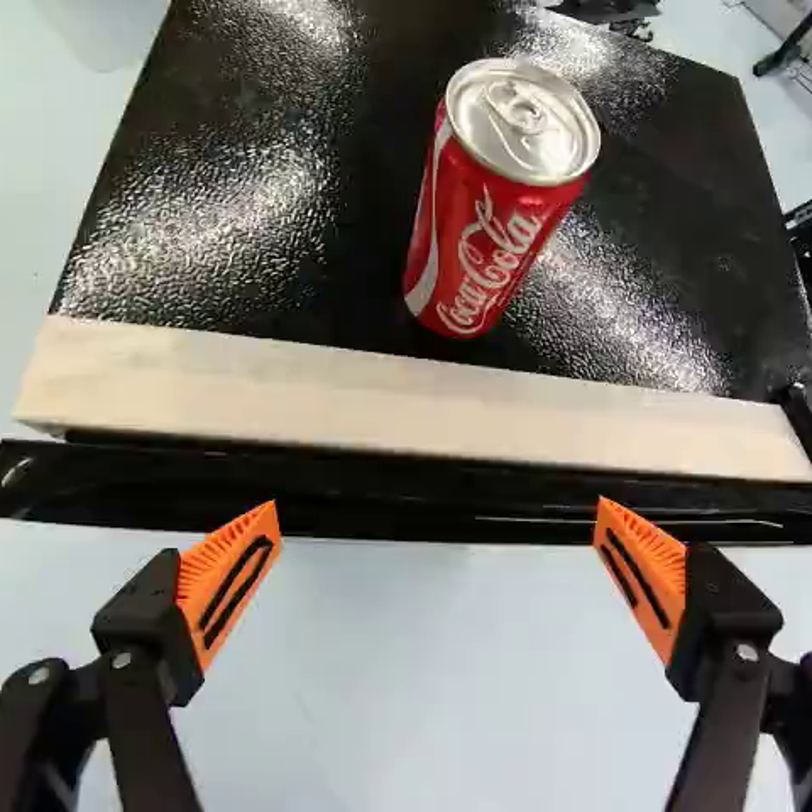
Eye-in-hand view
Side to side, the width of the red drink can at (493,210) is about 0.053 m.
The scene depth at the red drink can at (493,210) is 0.142 m.
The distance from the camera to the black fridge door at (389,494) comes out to 0.188 m.
